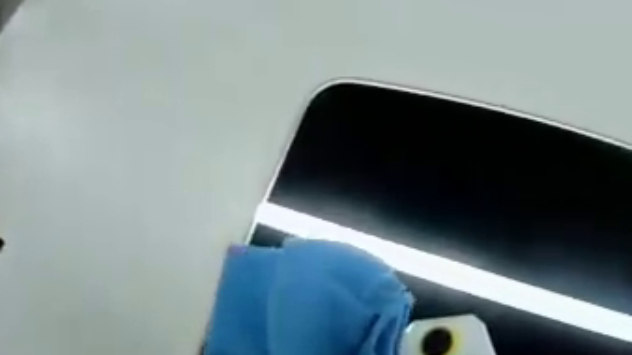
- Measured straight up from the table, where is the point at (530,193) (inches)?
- 0.0 inches
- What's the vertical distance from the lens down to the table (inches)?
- 5.5 inches
